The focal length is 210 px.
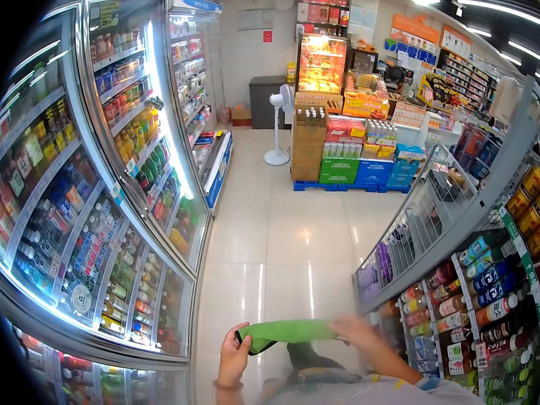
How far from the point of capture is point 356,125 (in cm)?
185.7

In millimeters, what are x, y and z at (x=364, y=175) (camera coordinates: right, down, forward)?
(1077, -319, 2194)

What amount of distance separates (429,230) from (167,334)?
5.381 ft

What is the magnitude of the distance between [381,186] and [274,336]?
7.939 feet

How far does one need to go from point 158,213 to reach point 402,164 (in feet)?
7.98

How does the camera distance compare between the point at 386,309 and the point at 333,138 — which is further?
the point at 333,138

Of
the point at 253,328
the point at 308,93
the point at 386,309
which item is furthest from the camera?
the point at 308,93

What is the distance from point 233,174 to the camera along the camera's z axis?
2709mm

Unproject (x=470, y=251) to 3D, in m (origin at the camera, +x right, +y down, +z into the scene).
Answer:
(0.641, 0.166, 0.418)

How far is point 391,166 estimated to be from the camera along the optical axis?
82.93 inches

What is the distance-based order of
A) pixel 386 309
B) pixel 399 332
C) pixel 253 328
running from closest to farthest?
pixel 253 328
pixel 399 332
pixel 386 309

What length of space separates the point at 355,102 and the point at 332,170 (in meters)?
0.79

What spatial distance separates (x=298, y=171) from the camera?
2.20m

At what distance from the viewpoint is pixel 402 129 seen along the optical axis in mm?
1925

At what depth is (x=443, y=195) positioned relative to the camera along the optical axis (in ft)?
1.85

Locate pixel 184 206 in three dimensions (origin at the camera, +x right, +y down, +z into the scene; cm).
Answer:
(-74.2, 3.8, 169.1)

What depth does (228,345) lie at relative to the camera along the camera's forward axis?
1.261ft

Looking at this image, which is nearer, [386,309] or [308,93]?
[386,309]

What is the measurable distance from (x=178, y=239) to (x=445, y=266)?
1.67 meters

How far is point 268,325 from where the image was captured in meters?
0.44

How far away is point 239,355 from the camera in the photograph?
362 mm

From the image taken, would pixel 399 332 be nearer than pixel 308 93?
Yes

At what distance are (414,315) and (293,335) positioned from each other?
69.6cm
